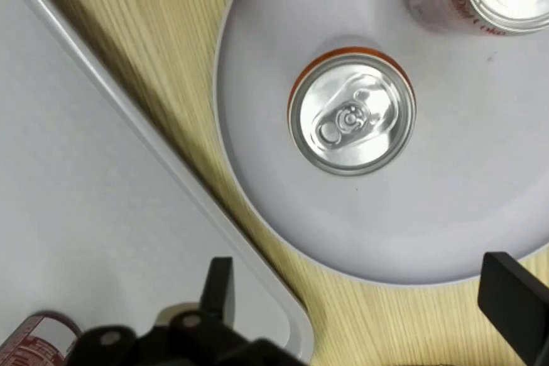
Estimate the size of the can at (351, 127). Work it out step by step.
Real size ≈ 5.5 cm
Opposite edges: (351, 46), (351, 175)
Size in pixels = 175 − 46 = 129 px
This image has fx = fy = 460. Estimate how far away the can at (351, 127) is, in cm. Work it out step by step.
Distance = focal length × real size ÷ size in pixels = 460 × 5.5 ÷ 129 = 19.6 cm
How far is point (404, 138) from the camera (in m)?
0.202
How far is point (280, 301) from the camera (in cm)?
35.3
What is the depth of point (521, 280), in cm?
13.4
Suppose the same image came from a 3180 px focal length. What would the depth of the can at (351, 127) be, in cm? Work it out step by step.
Distance = focal length × real size ÷ size in pixels = 3180 × 5.5 ÷ 129 = 135.6 cm
